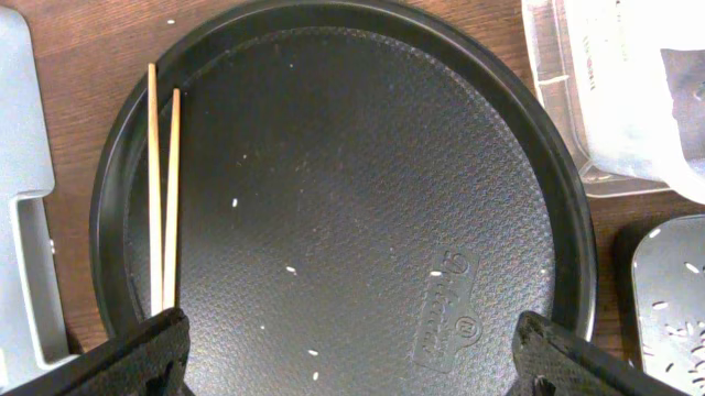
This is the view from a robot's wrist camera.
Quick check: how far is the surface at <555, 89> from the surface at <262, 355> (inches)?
Around 11 in.
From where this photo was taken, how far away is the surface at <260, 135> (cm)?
Around 26 cm.
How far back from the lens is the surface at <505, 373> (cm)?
Around 22 cm.
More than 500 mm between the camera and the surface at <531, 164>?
No.
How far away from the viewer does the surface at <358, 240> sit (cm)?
Around 25 cm.
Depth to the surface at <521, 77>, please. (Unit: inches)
Around 8 in.
